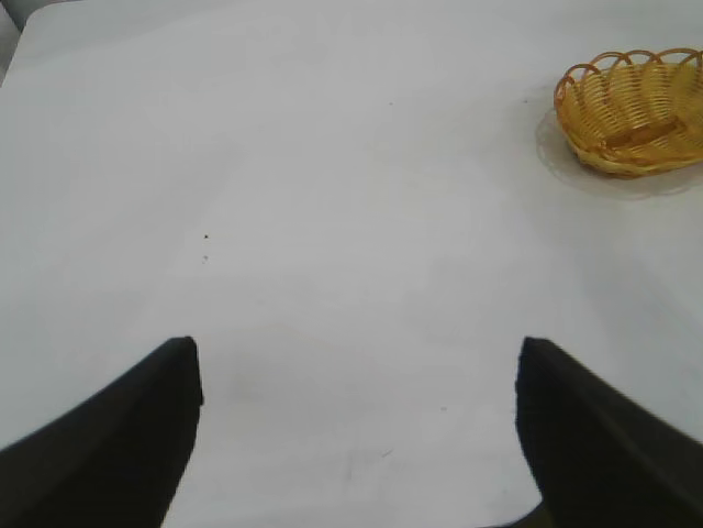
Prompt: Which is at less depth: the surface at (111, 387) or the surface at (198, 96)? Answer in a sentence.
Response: The closer one is the surface at (111, 387).

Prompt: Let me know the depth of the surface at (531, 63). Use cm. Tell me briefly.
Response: About 53.9 cm from the camera.

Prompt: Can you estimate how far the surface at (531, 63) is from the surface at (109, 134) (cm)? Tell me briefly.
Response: About 38.8 cm apart.

